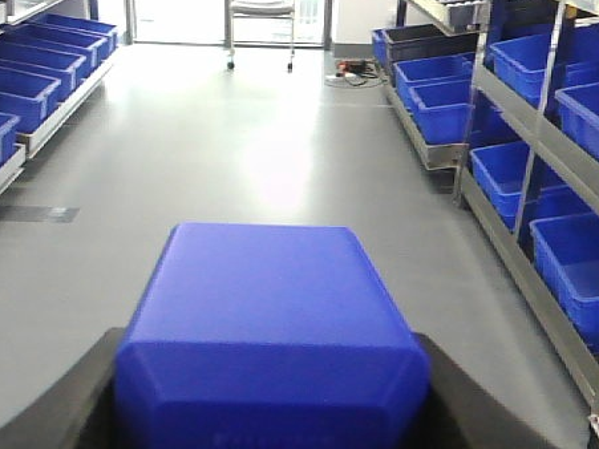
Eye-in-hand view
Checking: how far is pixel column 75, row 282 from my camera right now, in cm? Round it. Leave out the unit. 208
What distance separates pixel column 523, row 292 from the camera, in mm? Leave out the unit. 1900
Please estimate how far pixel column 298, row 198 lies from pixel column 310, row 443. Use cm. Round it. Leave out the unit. 264
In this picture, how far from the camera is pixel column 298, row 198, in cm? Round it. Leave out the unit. 272
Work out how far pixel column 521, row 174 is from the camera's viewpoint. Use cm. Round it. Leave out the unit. 250
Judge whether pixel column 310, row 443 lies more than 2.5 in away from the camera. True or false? True
